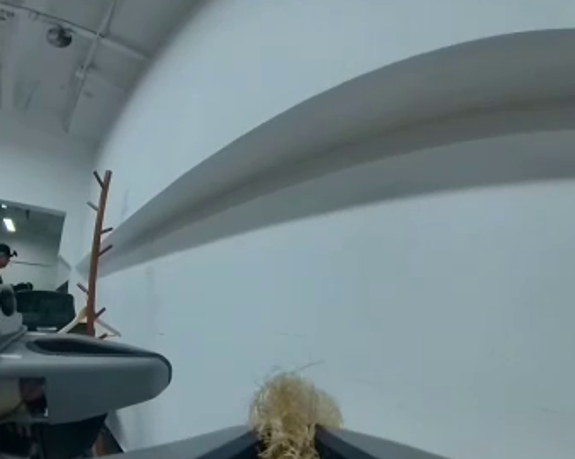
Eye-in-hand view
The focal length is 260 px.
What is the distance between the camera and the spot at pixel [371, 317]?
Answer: about 43.7 centimetres
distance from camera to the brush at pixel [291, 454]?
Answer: about 6.4 centimetres
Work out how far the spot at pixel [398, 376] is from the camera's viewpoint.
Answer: about 37.0 centimetres
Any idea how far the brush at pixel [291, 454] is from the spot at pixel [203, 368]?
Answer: about 78.9 centimetres
